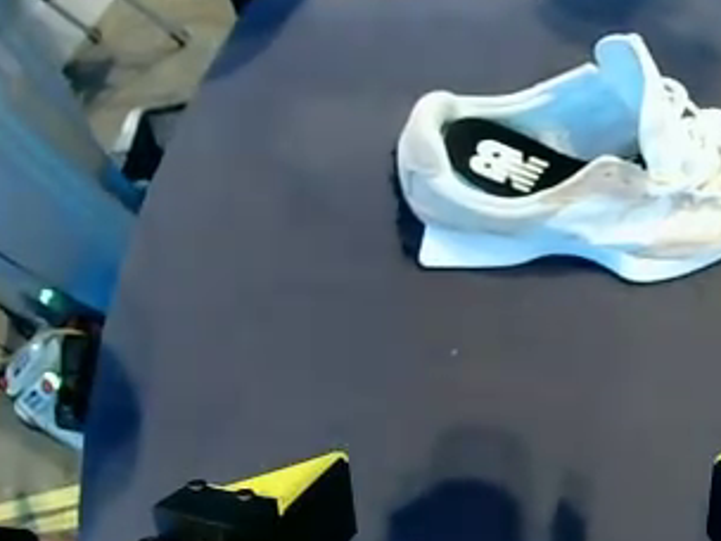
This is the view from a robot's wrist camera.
- distance from camera to the spot at pixel x=525, y=307: 33.4 centimeters
- the spot at pixel x=129, y=494 depth value: 35.8 centimeters
- line length the spot at pixel x=605, y=110 to the spot at pixel x=482, y=193: 10.2 centimeters
